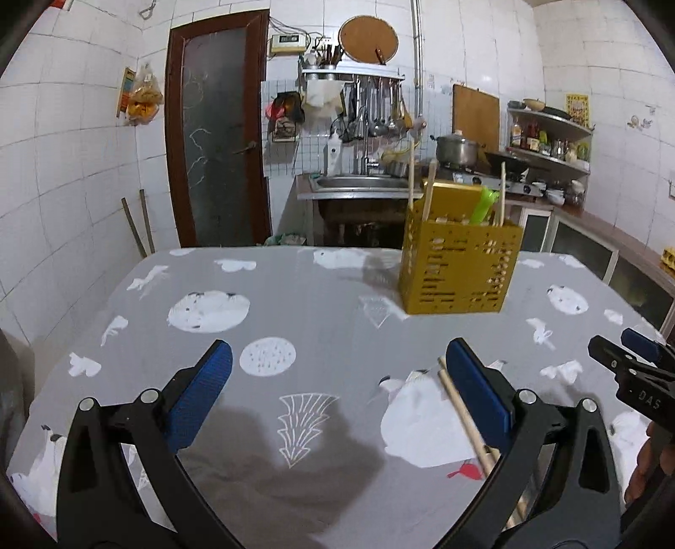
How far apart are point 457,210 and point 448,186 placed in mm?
39

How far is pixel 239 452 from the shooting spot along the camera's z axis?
0.160 m

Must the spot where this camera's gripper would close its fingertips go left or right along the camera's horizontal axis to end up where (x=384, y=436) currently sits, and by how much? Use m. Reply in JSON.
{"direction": "right", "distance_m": 0.039}

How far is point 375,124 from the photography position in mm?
1305

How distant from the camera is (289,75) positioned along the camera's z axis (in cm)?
116.5

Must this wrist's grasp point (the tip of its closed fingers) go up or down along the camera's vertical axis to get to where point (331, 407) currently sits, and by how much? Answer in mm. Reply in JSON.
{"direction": "down", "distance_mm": 88}

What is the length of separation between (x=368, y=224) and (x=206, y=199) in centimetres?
102.8

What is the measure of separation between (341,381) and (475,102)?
192.2 cm

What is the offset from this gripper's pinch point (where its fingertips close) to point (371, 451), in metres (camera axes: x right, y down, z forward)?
(0.027, 0.109, 0.038)

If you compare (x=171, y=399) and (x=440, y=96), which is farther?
(x=440, y=96)

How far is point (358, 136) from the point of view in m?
1.333

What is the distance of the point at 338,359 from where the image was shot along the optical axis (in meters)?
0.262

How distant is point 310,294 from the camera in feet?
1.192

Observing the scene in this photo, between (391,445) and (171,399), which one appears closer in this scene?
(171,399)

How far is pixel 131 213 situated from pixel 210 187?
548mm

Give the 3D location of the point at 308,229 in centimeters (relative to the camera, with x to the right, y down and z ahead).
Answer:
(-12.3, -16.6, 108.2)

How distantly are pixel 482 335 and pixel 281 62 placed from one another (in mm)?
1595

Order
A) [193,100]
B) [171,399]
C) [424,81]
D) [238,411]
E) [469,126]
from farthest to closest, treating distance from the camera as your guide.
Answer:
[469,126] > [424,81] > [193,100] > [238,411] > [171,399]

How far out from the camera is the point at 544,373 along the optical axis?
0.215 m

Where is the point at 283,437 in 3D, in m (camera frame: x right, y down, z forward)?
(-0.044, 0.138, 0.179)

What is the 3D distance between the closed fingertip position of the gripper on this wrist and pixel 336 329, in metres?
0.177

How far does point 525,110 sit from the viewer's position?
4.121 ft

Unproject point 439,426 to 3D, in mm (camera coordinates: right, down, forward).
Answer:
(88, 137, 184)

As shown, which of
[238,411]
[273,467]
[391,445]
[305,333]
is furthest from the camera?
[305,333]

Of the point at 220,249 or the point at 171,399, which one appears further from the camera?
the point at 220,249

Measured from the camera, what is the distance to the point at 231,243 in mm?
1607

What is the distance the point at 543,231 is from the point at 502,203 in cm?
140.5
